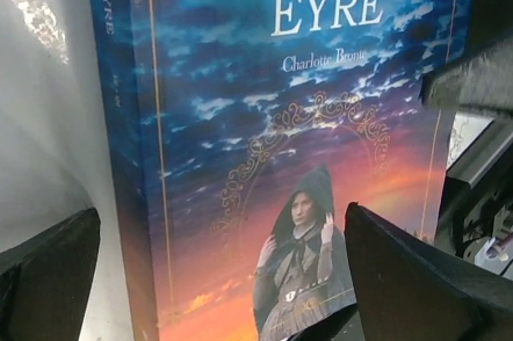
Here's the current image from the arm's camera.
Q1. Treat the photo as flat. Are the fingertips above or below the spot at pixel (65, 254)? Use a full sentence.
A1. The fingertips appear above the spot at pixel (65, 254) in the photo.

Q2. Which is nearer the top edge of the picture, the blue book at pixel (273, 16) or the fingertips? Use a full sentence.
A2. The blue book at pixel (273, 16) is nearer the top of the picture than the fingertips.

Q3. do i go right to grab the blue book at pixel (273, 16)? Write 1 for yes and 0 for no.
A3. 1

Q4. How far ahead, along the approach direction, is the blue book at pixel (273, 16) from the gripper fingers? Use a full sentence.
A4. For the fingertips to be even with the blue book at pixel (273, 16), the arm must advance 1.6 in.

